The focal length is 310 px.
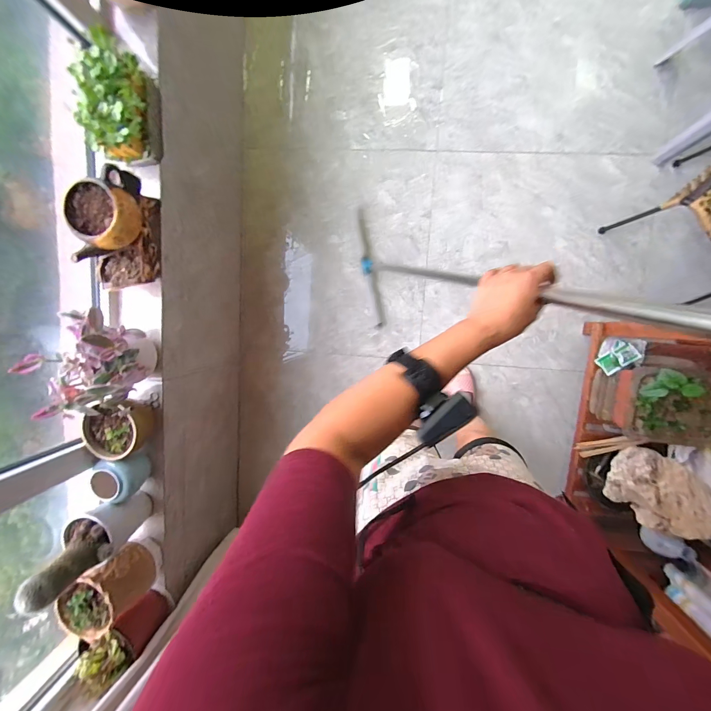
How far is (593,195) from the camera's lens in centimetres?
114.0

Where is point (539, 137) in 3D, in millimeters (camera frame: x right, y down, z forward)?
(672, -800, 1146)

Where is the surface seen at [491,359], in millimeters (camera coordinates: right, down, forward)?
(546, 17, 1258)

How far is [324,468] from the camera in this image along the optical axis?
26.6 centimetres

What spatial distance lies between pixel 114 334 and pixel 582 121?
1643 millimetres

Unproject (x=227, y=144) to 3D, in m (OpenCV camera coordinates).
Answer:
(-0.480, -0.794, 1.177)

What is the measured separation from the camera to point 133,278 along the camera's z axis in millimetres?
809

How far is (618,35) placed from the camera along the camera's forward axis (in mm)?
1077

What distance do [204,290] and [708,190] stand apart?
4.869 feet

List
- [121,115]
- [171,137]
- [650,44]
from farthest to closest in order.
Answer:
[650,44], [171,137], [121,115]

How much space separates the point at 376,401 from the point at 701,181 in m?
1.195

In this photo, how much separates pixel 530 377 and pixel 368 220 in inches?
35.38

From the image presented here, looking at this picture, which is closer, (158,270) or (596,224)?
(158,270)

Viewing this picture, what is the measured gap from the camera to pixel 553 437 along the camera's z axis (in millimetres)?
1233

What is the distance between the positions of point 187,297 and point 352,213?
0.684 meters

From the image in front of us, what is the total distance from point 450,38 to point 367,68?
0.317 metres

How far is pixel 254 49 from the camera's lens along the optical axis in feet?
3.864

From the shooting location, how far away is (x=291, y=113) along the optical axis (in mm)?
1205

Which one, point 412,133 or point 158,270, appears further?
point 412,133

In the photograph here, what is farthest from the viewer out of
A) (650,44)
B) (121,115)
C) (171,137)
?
(650,44)

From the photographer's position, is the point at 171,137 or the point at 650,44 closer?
the point at 171,137

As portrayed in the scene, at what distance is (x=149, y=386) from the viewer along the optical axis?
0.909 metres

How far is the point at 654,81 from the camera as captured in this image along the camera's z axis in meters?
1.078
